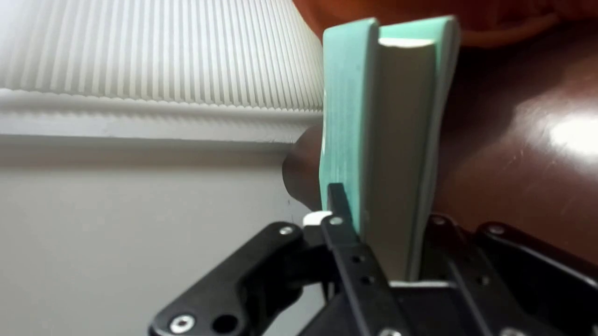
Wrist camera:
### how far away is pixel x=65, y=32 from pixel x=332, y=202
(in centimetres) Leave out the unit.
85.1

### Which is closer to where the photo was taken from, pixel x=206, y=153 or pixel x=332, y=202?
pixel x=332, y=202

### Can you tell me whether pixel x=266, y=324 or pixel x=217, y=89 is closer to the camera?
pixel x=266, y=324

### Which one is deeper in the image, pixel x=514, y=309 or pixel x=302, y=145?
pixel x=302, y=145

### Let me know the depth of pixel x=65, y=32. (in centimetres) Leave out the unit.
74.4

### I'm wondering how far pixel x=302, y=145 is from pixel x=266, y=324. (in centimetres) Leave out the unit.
56.3

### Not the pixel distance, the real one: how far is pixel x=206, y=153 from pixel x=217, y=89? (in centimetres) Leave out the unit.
16.0

